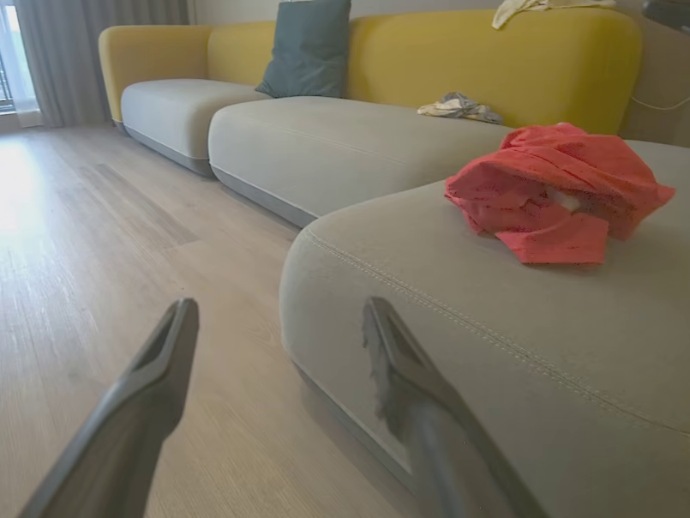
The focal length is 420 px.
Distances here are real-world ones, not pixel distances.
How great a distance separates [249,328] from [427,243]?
54.6 centimetres

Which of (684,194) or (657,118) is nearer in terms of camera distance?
(684,194)

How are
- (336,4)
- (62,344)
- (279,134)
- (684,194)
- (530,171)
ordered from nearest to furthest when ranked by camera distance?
(530,171) → (684,194) → (62,344) → (279,134) → (336,4)

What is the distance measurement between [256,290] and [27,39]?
2.89 m

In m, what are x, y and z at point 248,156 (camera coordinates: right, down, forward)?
(-0.345, -0.364, 1.465)

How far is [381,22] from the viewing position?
164.8cm

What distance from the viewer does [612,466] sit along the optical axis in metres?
0.35

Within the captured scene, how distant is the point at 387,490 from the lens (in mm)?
626

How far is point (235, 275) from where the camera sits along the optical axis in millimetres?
1141

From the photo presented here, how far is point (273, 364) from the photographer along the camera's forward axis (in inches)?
33.28

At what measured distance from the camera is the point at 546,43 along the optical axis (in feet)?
4.06

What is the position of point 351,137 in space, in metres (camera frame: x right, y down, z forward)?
(0.013, -0.322, 1.130)

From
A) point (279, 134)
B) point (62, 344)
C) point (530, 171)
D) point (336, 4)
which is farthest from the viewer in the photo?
point (336, 4)

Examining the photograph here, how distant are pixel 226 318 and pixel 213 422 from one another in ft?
1.00

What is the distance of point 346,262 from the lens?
0.56m

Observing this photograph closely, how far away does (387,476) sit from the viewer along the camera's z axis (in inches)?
25.48

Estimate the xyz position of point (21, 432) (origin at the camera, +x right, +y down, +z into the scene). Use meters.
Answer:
(-0.551, 0.298, 0.644)

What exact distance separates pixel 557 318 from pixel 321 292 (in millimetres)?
287

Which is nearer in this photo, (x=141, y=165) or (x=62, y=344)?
(x=62, y=344)

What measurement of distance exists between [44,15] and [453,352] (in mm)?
3522

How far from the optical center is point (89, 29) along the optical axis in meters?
2.82

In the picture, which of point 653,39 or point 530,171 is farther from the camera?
point 653,39

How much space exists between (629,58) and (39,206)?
2060 millimetres
